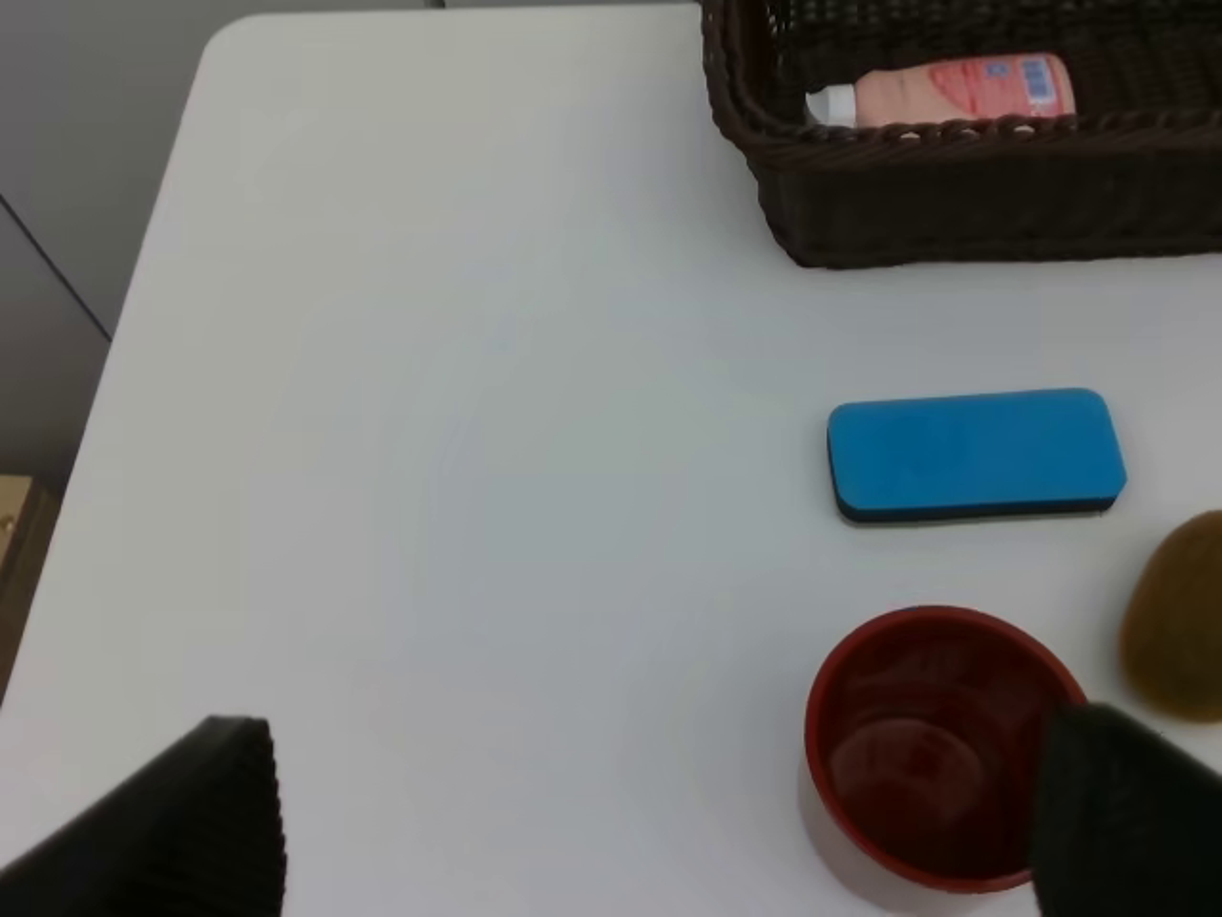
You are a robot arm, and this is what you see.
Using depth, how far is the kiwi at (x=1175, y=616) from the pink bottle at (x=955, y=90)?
Best guess: 9.8 in.
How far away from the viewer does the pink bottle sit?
I'd estimate 20.4 in.
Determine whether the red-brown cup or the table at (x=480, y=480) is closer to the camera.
The red-brown cup.
